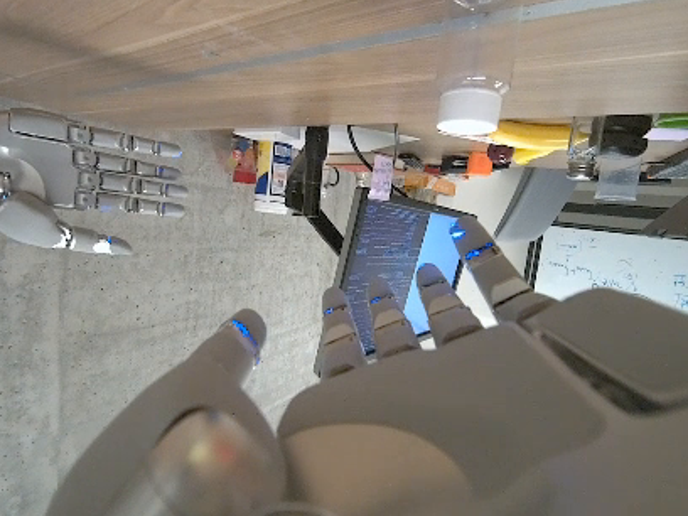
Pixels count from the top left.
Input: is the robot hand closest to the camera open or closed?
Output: it's open
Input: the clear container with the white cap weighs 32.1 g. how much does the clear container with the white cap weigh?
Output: it weighs 32.1 g.
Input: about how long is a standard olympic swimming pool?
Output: an olympic swimming pool is 50 metres long.
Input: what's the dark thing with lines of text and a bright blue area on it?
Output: it's a computer screen.
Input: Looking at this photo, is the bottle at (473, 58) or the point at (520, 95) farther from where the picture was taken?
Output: the point at (520, 95)
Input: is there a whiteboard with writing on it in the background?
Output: yes, there is
